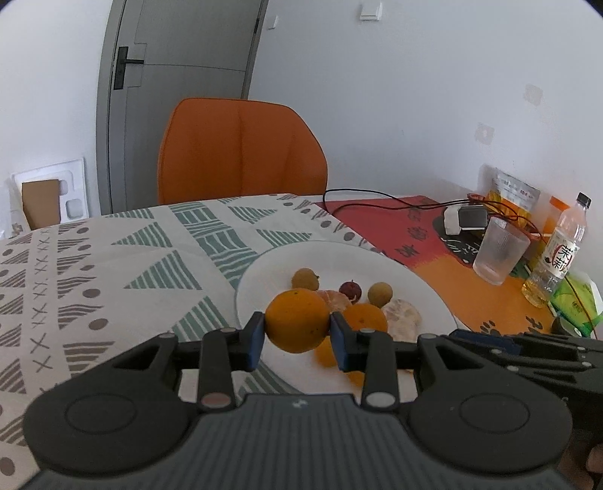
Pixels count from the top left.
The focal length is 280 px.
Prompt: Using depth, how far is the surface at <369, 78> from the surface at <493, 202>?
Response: Roughly 627 millimetres.

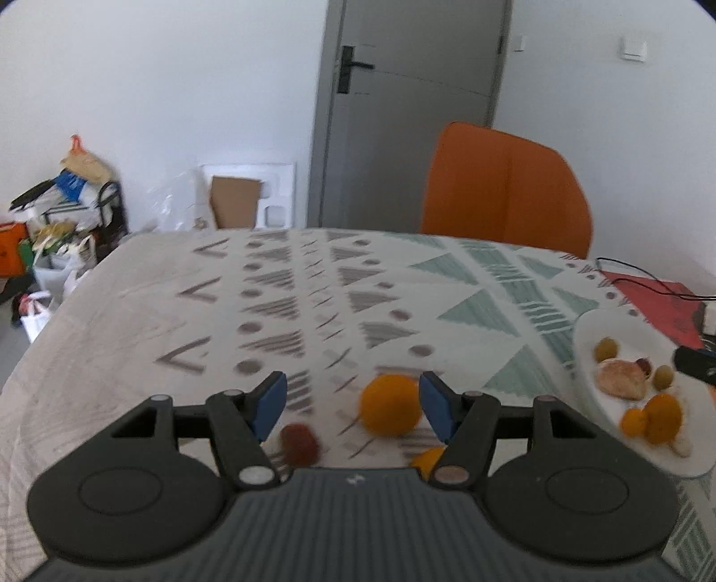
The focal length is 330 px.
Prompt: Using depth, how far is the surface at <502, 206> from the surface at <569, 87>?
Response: Roughly 788 millimetres.

